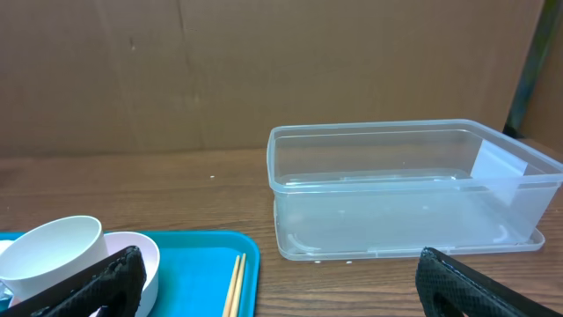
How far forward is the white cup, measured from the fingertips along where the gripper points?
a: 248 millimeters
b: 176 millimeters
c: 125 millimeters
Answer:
c
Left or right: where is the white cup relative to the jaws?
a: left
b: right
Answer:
a
